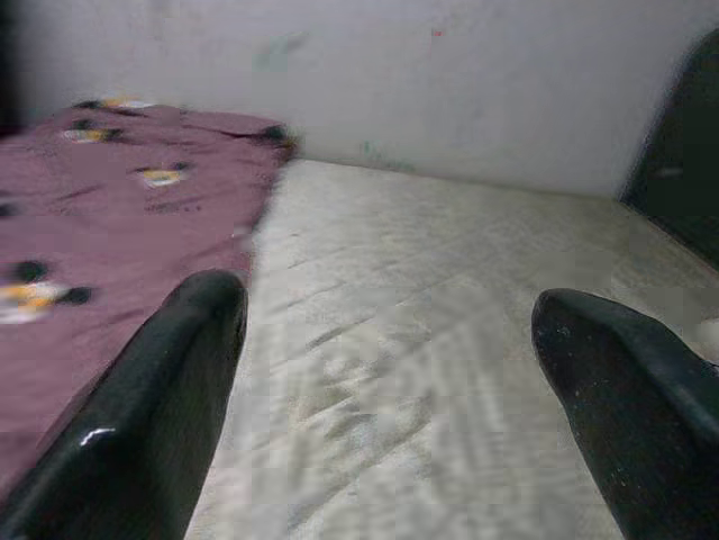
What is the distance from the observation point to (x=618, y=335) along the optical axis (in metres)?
0.074

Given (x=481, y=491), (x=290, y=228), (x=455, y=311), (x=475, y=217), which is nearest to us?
(x=481, y=491)

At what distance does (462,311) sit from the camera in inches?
31.02

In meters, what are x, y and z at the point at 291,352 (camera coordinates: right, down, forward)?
(-0.098, 0.115, 0.633)

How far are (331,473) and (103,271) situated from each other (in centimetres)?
46.3

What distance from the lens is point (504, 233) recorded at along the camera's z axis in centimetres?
109.7

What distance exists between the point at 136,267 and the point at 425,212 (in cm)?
67.1

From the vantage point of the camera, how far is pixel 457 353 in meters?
0.687

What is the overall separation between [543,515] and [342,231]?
64.1 cm

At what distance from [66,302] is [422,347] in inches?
19.72

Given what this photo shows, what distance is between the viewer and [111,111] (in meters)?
1.181

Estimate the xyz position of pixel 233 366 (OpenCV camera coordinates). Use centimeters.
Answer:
(-2.7, 2.0, 9.7)

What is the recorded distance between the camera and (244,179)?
102.9cm

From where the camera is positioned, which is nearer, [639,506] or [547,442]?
[639,506]

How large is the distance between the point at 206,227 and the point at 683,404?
84.7 centimetres

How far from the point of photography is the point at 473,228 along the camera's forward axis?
1087 millimetres

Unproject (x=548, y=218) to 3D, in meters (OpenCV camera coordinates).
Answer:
(0.498, -0.135, 1.222)

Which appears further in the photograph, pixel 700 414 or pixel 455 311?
pixel 455 311

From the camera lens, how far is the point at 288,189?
111.3cm

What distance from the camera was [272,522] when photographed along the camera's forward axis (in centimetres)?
43.1

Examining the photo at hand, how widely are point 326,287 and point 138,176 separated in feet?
1.663

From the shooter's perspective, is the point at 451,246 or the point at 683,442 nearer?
the point at 683,442

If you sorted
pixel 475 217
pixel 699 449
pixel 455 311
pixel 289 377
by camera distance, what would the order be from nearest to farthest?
pixel 699 449 → pixel 289 377 → pixel 455 311 → pixel 475 217
